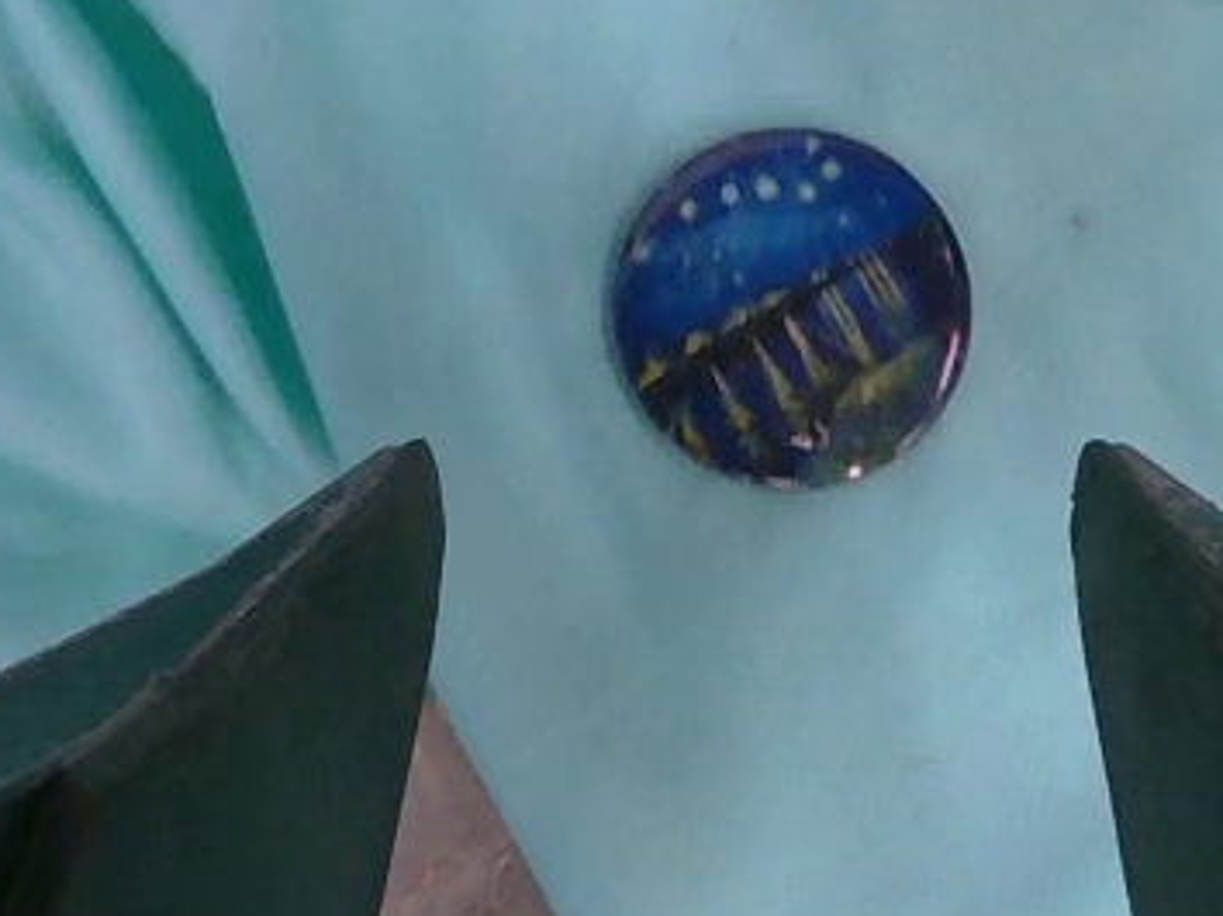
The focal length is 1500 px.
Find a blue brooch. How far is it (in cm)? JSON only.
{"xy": [789, 292], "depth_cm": 17.9}
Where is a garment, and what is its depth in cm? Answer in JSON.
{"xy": [15, 60], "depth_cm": 15.9}
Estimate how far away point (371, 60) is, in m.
0.17
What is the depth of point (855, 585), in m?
0.18
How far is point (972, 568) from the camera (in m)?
0.19
